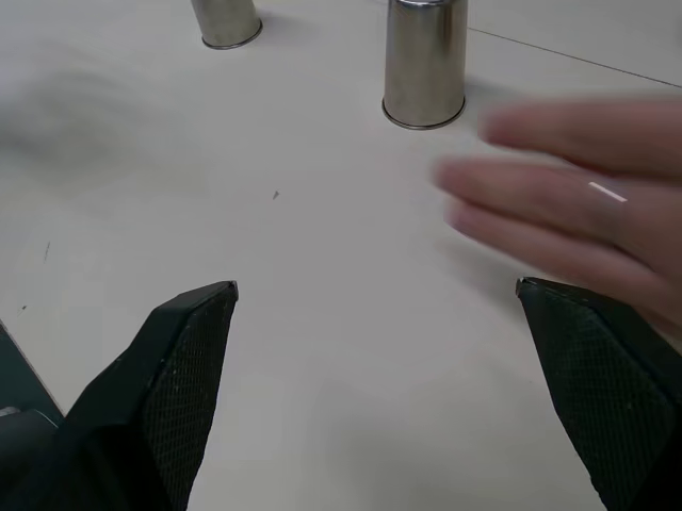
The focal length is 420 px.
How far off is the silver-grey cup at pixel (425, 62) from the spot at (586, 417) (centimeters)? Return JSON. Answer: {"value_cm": 24.2}
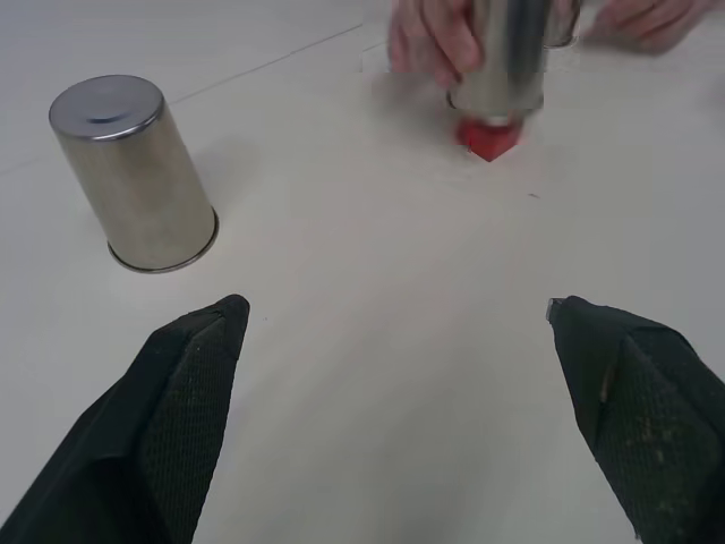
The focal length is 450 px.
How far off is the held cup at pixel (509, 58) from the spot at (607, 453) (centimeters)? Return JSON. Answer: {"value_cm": 23.0}
